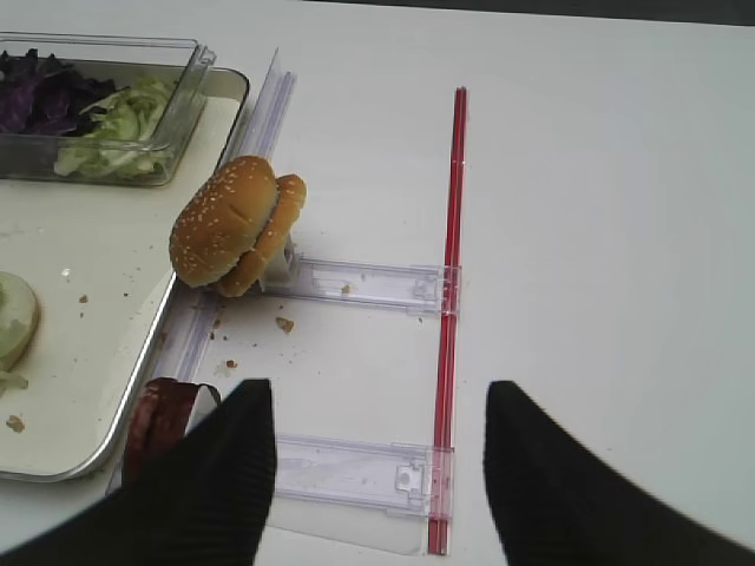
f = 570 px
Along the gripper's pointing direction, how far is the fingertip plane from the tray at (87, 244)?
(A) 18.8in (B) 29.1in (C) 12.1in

C

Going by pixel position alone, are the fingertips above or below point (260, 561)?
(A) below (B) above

B

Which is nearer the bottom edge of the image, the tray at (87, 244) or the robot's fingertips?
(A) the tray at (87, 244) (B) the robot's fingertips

B

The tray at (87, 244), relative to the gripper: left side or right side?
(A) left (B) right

A

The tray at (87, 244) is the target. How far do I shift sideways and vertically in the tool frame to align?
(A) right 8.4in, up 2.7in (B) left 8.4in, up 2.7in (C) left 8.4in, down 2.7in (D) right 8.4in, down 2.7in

C

